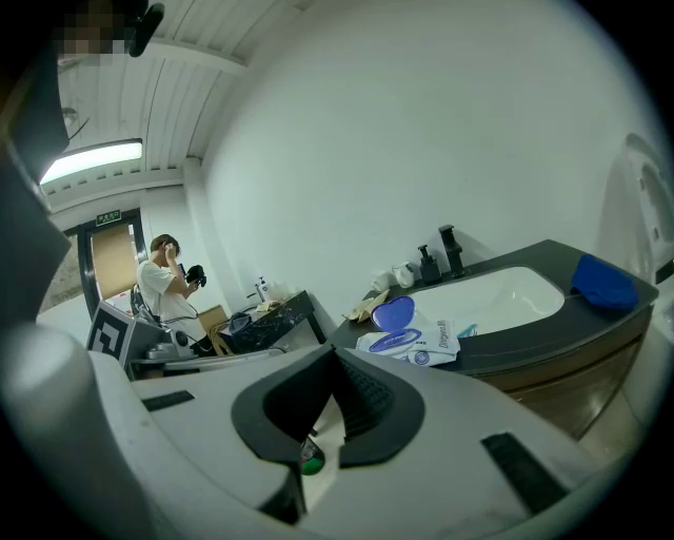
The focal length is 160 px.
distance camera the surface at <403, 255>
Measure in inches. Roughly 24.7 inches from the viewpoint.
From this vantage point, how far off is the surface at <214, 249> (inches)? About 55.6 inches from the camera.
Compute the norm of the vector from the surface at <403, 255> to the surface at <214, 249>. Measure in inches. approx 68.6 inches
How far back from the lens is the surface at <221, 267> (inches)? Around 56.4 inches.
The surface at <328, 247> is how far from the camera (inches)? It's about 31.7 inches away.
Report the depth value at the surface at <207, 189>. Measure in inches. Close to 54.1 inches.
Of the surface at <301, 314> and the surface at <380, 289>, which one is farther from the camera? My answer is the surface at <301, 314>.
